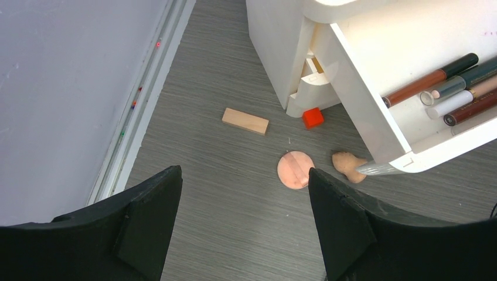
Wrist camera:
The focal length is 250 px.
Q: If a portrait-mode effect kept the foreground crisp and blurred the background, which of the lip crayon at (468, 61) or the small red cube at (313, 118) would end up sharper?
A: the lip crayon
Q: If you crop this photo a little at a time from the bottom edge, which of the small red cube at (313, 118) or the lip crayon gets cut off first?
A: the small red cube
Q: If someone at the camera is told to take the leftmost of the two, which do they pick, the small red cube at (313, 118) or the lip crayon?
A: the small red cube
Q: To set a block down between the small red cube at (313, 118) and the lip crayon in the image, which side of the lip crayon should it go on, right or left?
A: left
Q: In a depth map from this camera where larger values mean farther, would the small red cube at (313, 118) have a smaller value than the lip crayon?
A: no
